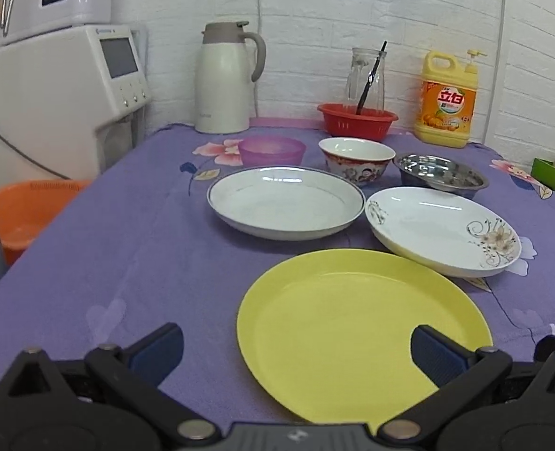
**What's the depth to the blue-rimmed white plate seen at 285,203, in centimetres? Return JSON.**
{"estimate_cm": 41.8}

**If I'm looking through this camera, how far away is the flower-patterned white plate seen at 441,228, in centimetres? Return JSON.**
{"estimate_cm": 38.0}

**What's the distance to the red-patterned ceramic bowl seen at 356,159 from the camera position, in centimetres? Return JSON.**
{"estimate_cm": 44.8}

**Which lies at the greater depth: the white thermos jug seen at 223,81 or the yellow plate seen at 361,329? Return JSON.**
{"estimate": "white thermos jug"}

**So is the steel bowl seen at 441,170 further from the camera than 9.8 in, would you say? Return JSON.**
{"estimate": true}

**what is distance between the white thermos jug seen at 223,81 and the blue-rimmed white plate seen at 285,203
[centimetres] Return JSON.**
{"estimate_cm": 42.4}

